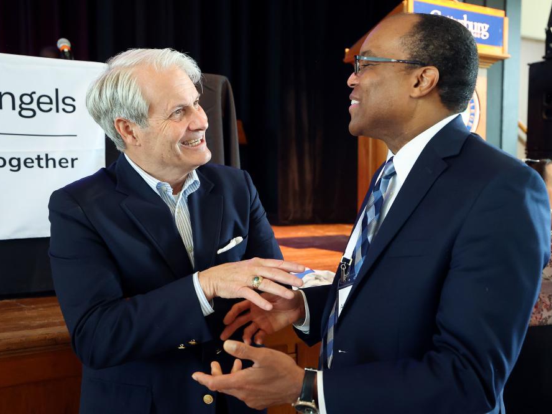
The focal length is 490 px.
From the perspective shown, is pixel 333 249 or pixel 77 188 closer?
pixel 77 188

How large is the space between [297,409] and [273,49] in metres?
5.23

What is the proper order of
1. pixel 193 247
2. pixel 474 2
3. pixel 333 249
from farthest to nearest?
pixel 474 2, pixel 333 249, pixel 193 247

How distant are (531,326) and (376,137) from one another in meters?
0.98

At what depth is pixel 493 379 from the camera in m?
0.78

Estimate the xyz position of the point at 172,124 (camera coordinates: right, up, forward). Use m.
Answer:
(-0.26, 0.21, 1.24)

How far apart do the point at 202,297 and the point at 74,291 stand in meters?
0.28

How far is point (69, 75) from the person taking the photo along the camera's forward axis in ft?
5.91

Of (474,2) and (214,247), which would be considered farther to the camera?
(474,2)

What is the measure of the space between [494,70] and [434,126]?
4.34 metres

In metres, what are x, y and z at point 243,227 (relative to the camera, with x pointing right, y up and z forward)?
(-0.09, -0.05, 1.32)

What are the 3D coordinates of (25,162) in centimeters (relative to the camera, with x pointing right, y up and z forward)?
(-90, 16, 177)

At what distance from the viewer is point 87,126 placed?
1851 mm

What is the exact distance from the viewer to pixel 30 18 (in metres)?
4.45

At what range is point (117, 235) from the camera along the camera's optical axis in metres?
1.12

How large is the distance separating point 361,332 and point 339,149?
5462 mm

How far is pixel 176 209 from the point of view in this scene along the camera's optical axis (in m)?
1.26

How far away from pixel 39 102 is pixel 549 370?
6.48ft

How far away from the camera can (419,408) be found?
773 mm

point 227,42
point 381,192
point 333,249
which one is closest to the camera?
point 381,192

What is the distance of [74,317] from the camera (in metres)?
1.06

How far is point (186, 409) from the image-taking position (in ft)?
3.83
